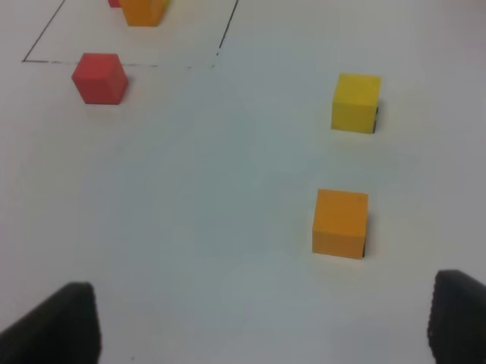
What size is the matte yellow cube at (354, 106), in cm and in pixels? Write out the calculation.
True span ~ 5.3 cm
Edge pixels: (351, 130), (359, 74)
Span in the image = sqrt((359 - 351)**2 + (130 - 74)**2) = 57 px
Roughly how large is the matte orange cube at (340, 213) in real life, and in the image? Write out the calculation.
True span ~ 5.2 cm
Edge pixels: (336, 256), (343, 191)
Span in the image = sqrt((343 - 336)**2 + (256 - 191)**2) = 65 px
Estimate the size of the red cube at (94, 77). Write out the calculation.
True span ~ 5.9 cm
Edge pixels: (72, 77), (127, 79)
Span in the image = sqrt((127 - 72)**2 + (79 - 77)**2) = 55 px
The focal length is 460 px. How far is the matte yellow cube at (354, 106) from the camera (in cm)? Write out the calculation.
Distance from the camera = focal length * true span / span in the image = 460 * 5.3 / 57 = 42.8 cm
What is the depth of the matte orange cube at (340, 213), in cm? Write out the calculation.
Distance from the camera = focal length * true span / span in the image = 460 * 5.2 / 65 = 36.8 cm
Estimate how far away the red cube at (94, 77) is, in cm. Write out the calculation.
Distance from the camera = focal length * true span / span in the image = 460 * 5.9 / 55 = 49.3 cm
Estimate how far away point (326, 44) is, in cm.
53.4
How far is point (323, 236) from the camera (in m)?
0.347
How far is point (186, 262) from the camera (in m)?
0.375
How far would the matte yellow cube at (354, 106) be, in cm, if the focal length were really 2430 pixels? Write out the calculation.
Distance from the camera = focal length * true span / span in the image = 2430 * 5.3 / 57 = 225.9 cm
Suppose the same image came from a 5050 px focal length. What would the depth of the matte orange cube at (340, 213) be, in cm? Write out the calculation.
Distance from the camera = focal length * true span / span in the image = 5050 * 5.2 / 65 = 404.0 cm
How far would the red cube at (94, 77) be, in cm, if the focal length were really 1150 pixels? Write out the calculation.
Distance from the camera = focal length * true span / span in the image = 1150 * 5.9 / 55 = 123.4 cm
